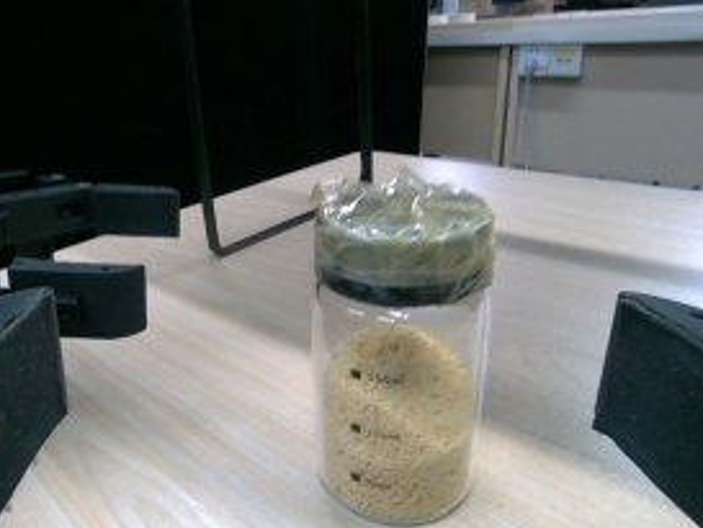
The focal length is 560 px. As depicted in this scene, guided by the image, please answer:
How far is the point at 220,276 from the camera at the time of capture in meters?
0.392

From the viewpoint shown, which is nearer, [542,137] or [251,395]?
[251,395]

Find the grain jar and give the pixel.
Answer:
(400,356)

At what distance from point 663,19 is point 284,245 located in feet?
4.656

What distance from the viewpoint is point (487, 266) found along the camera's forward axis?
17.4 cm

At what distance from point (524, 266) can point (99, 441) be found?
29.1 cm

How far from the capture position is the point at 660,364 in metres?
0.076

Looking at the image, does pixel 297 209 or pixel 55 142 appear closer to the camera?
pixel 297 209

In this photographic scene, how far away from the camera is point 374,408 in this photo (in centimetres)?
17.9

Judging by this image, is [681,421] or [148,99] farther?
[148,99]

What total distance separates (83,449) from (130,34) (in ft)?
4.049

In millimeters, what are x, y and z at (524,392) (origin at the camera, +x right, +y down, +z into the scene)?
(79, 60, 272)

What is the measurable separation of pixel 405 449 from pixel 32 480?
0.504 ft

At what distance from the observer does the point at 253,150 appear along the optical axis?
1.594 metres

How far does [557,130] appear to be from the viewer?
172.6 cm

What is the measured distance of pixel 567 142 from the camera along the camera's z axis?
171.8 cm

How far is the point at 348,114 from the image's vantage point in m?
1.602

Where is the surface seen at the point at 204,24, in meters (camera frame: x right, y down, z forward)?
(-0.372, -0.607, 1.381)
